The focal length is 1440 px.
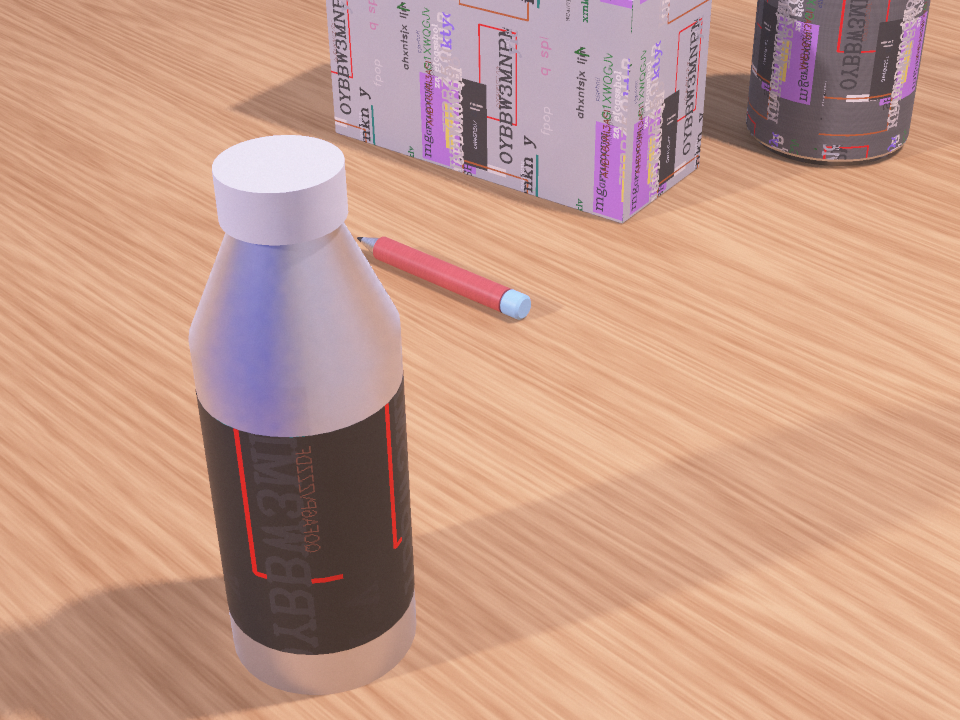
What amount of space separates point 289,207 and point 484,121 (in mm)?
316

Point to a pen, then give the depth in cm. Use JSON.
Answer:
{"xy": [449, 276], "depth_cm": 55.4}

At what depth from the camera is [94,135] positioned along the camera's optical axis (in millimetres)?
685

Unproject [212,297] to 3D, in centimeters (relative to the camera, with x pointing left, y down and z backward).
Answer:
(6.2, -1.5, -33.7)

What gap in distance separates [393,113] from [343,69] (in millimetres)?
32

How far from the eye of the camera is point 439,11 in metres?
0.609

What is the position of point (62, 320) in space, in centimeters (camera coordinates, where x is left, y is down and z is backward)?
(15.8, -1.5, -54.6)

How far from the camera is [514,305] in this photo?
0.536 m

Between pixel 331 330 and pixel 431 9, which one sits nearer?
pixel 331 330

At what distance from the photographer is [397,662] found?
0.395m

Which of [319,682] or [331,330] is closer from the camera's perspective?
[331,330]

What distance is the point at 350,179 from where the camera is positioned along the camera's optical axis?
2.107 feet

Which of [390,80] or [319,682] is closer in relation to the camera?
[319,682]

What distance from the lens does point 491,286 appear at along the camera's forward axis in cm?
54.4

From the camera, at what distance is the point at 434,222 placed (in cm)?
60.7

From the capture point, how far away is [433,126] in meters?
0.642

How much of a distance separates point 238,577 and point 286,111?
37.8cm

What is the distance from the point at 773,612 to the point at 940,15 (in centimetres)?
50.2
